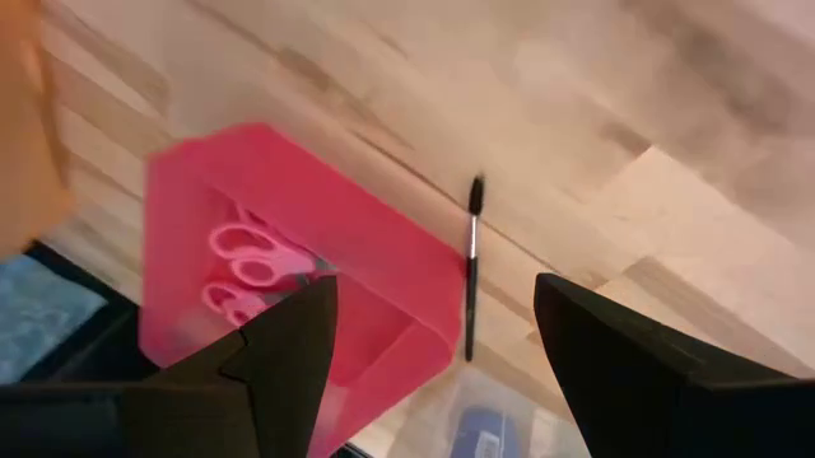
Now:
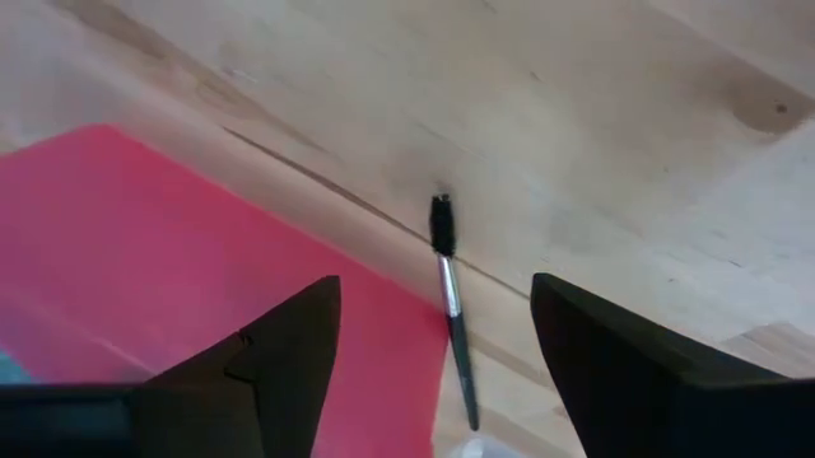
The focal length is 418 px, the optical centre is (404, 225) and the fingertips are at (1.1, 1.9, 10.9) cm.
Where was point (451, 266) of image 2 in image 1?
[477, 223]
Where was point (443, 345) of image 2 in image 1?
[461, 281]
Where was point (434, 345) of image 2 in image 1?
[455, 280]
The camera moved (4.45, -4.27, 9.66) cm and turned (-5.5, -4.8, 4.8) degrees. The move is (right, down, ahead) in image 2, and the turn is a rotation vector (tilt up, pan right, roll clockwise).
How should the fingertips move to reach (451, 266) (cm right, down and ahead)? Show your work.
Match in image 1: (477, 223)
Lens distortion: small
With the camera's turn undone = (477, 223) rotated by (5.5, 4.8, -4.8) degrees = (512, 175)
Parallax in y = 175 - 266 = -91 px
Pixels from centre = 175 - 225 = -50 px
Depth = (focal length · move down - pixels from centre · move ahead) / parallax = (418 · (-4.27) - (-50) · 9.66) / (-91) = (-1784.86 - (-483)) / (-91) = -1301.86 / (-91) = 14.3 cm
Right of the camera = (x - centre x) · depth / focal length = (451 - 404) · 14.3 / 418 = 1.6 cm
Down from the camera = (y - centre y) · depth / focal length = (266 - 225) · 14.3 / 418 = 1.4 cm
From the fingertips = (right, down, depth) - fingertips = (1.6, 1.4, 14.3) - (1.1, 1.9, 10.9) = (0.5, -0.5, 3.4) cm
Between the fingers? no
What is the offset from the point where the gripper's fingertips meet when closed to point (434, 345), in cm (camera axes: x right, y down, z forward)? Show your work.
Match in image 1: (455, 280)
Lens distortion: small
With the camera's turn undone = (455, 280) rotated by (5.5, 4.8, -4.8) degrees = (493, 234)
Parallax in y = 234 - 345 = -111 px
Pixels from centre = 234 - 225 = 9 px
Depth = (focal length · move down - pixels from centre · move ahead) / parallax = (418 · (-4.27) - 9 · 9.66) / (-111) = (-1784.86 - 86.94) / (-111) = -1871.8 / (-111) = 16.9 cm
Right of the camera = (x - centre x) · depth / focal length = (434 - 404) · 16.9 / 418 = 1.2 cm
Down from the camera = (y - centre y) · depth / focal length = (345 - 225) · 16.9 / 418 = 4.9 cm
From the fingertips = (right, down, depth) - fingertips = (1.2, 4.9, 16.9) - (1.1, 1.9, 10.9) = (0.1, 3.0, 6.0) cm
Between the fingers? no
